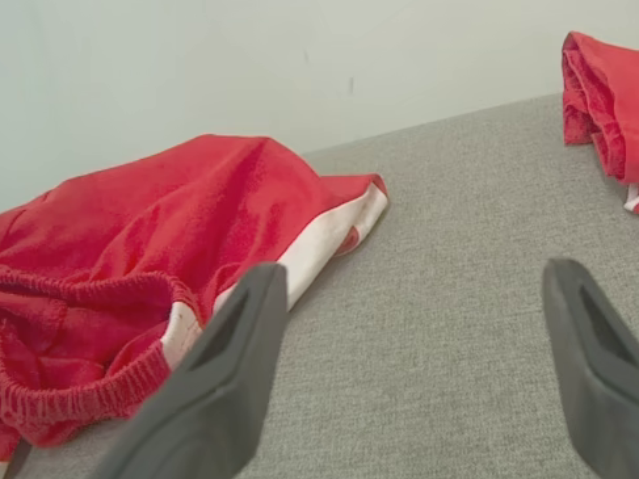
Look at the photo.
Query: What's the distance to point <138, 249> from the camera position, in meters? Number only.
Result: 0.31
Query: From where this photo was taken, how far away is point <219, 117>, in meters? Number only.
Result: 0.67
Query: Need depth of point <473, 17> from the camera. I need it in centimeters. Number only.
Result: 58
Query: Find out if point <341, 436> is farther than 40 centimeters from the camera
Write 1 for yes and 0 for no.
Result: 0
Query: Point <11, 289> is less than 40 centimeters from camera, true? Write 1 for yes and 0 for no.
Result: 1
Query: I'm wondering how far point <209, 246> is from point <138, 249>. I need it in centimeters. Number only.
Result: 3
